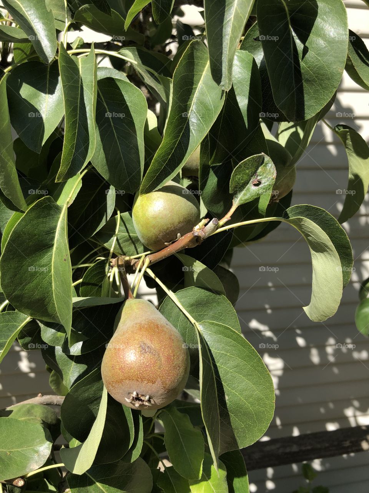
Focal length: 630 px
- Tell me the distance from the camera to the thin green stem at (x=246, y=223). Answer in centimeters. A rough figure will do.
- 44 cm
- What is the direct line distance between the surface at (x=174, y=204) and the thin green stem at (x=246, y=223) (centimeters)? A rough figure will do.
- 5 cm
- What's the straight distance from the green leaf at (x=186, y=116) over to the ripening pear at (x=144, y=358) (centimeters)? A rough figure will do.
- 16 cm
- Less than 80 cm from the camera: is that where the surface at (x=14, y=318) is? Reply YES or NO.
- YES
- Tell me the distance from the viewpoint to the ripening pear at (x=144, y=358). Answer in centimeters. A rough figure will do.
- 39 cm
